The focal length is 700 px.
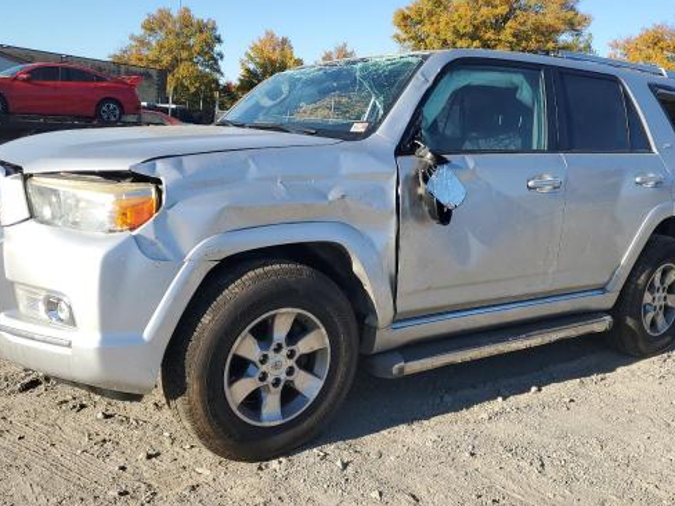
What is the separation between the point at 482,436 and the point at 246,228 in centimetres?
156

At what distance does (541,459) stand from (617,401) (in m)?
1.00

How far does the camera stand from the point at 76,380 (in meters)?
2.74

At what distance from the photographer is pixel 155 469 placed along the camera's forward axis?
297 centimetres

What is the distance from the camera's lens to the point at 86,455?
307cm

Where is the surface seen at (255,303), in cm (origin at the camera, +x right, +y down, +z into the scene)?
(-33, 20, 285)

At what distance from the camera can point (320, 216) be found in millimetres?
3031

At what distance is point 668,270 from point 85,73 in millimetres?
15851

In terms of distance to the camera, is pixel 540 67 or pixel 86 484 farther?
pixel 540 67

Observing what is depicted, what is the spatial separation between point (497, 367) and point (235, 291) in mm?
2204

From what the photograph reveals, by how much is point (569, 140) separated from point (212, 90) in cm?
4784

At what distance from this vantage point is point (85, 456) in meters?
3.06

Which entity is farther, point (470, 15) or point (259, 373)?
point (470, 15)

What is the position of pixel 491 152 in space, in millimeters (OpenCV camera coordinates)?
(806, -523, 3615)

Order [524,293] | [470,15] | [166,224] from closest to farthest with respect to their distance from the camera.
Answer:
1. [166,224]
2. [524,293]
3. [470,15]

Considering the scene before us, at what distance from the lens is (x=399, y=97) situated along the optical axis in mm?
3435

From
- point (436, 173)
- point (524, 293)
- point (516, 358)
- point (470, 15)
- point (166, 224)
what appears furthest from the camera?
point (470, 15)

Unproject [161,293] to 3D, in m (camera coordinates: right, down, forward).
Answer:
(-0.67, 0.15, 2.68)

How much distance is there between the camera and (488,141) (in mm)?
3680

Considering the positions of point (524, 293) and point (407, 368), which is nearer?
point (407, 368)

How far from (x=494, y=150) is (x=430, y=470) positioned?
5.50 ft

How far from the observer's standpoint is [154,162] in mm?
2713

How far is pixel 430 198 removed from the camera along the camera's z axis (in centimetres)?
327
